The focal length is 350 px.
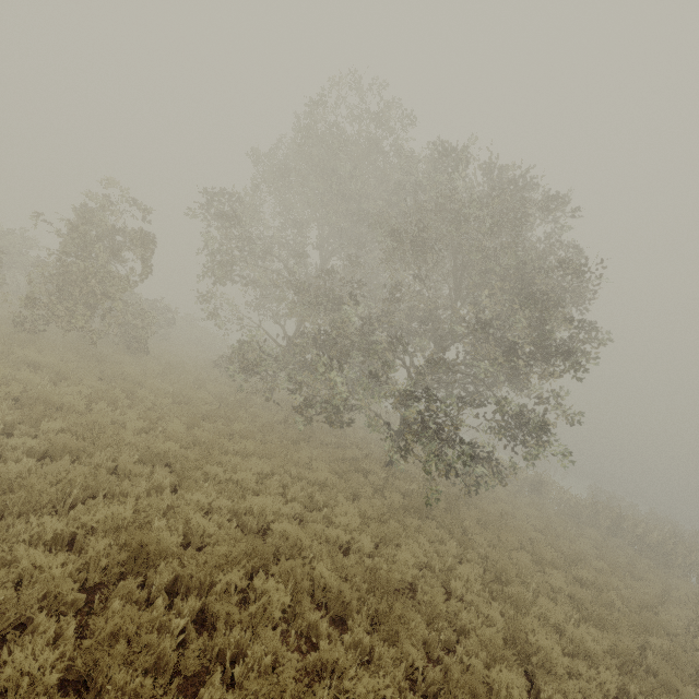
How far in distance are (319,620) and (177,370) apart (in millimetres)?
14664

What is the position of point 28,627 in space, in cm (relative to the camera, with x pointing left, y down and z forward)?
(325, 282, 355)

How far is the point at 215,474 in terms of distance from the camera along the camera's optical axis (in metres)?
8.20

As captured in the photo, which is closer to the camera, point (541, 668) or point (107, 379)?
point (541, 668)

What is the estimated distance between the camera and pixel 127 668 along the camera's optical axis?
3283mm

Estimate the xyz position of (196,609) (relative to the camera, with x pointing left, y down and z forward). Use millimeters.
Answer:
(1998, 3392, 4551)

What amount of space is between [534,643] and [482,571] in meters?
2.39

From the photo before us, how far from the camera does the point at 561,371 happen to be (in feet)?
32.8

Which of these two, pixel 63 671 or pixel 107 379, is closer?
pixel 63 671

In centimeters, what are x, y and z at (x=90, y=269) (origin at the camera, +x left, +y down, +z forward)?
(884, -274, 1191)

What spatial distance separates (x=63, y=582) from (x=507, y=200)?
13978mm

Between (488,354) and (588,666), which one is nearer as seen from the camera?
(588,666)

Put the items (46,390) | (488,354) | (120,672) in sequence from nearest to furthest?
(120,672)
(46,390)
(488,354)

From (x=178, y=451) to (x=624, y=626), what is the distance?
11066 mm

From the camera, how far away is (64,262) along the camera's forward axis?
12234mm

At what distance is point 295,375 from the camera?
14.6 m

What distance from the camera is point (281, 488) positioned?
855 cm

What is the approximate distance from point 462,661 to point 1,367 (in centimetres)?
1143

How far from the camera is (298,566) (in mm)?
5508

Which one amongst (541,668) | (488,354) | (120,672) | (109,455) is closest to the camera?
(120,672)

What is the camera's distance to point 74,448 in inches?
265

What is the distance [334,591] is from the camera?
5.58 metres

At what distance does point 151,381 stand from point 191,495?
24.4ft
